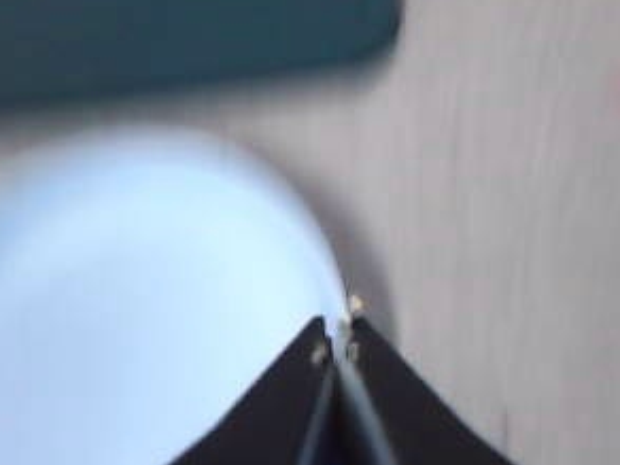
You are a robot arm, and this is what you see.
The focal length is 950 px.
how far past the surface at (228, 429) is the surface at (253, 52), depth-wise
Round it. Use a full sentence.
From the viewpoint, the surface at (253, 52) is farther than the surface at (228, 429) by approximately 12 inches.
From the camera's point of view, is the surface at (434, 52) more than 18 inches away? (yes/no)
no
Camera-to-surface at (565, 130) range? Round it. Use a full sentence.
Looking through the camera, the surface at (565, 130) is about 14 inches away.
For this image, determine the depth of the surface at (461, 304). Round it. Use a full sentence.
The camera sees the surface at (461, 304) at a depth of 13 inches.
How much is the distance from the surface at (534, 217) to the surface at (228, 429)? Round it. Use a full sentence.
The distance from the surface at (534, 217) to the surface at (228, 429) is 10 inches.
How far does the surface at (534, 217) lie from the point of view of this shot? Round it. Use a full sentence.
Relative to the camera, the surface at (534, 217) sits at a depth of 13 inches.
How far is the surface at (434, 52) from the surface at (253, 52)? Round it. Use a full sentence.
In the real scene, the surface at (434, 52) and the surface at (253, 52) are separated by 3 inches, point to point.
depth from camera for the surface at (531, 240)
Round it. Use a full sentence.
The surface at (531, 240) is at a depth of 13 inches.
